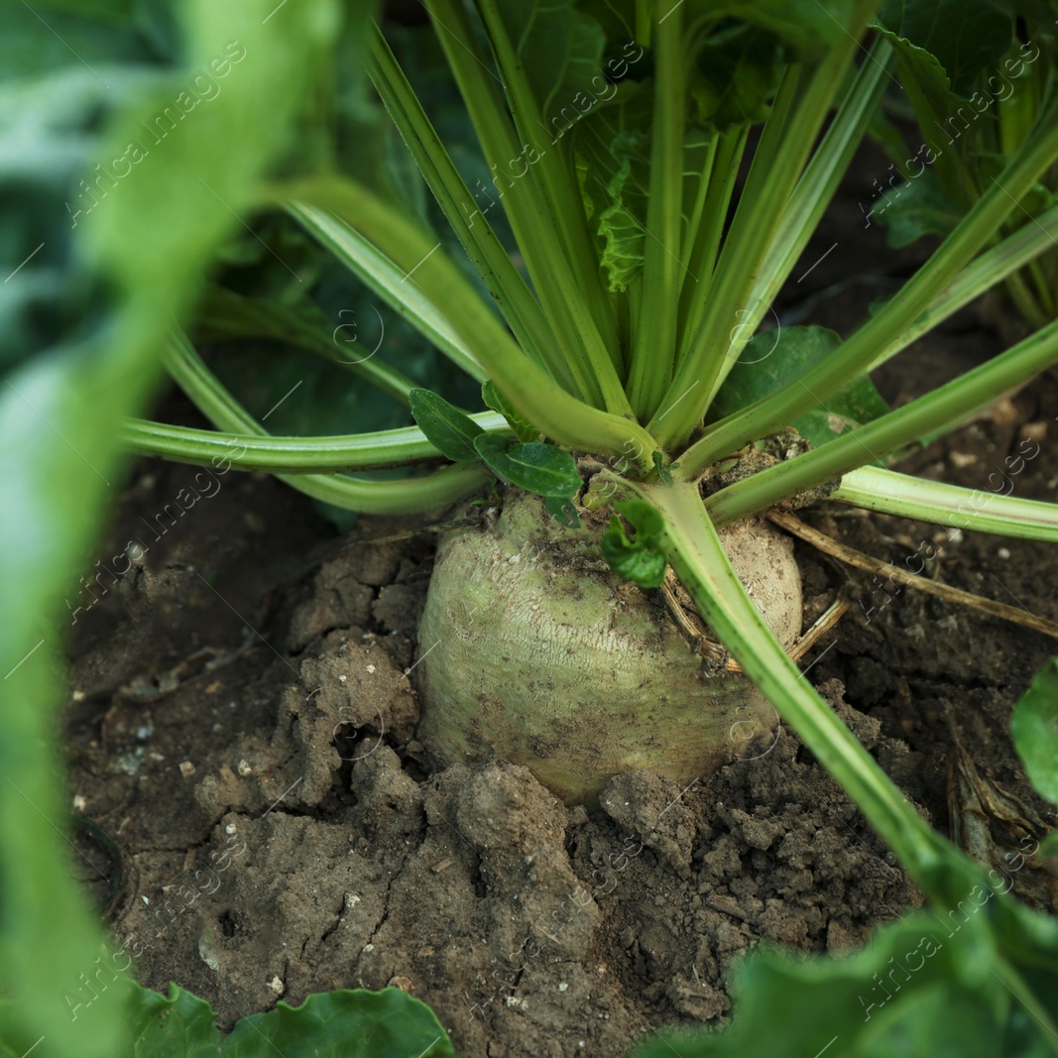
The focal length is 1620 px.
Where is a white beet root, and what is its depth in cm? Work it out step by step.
Pixel: (582, 655)
Edges: (420, 643), (788, 643)
Size in pixels = 788 − 420 = 368 px
Physical size ≈ 11.4 cm
Distance = focal length × physical size ÷ size in pixels = 1620 × 11.4 ÷ 368 = 50.2 cm
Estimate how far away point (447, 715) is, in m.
0.522
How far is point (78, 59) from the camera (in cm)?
34.9
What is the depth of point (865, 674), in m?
0.542
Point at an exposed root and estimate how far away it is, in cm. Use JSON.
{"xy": [931, 584], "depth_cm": 53.3}
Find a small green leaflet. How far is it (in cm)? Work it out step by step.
Pixel: (785, 367)
Edges: (736, 364), (888, 410)
Size in pixels = √((888 − 736)² + (410 − 364)²) = 159 px
Physical size ≈ 5.3 cm
Distance = focal length × physical size ÷ size in pixels = 1620 × 5.3 ÷ 159 = 54.0 cm
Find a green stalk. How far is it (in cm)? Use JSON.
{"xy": [925, 411], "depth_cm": 43.6}
